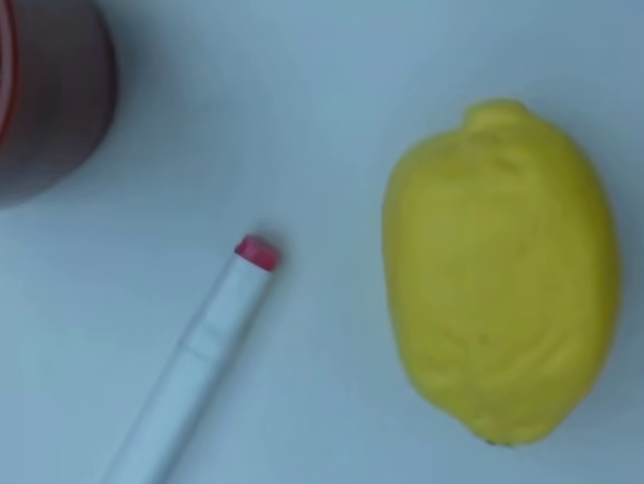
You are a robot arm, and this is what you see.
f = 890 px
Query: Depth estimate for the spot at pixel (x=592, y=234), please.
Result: Around 21.7 centimeters.
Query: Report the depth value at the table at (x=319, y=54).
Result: I'd say 26.4 centimeters.
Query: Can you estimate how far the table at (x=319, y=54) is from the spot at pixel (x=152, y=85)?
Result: That's roughly 5.0 centimeters.
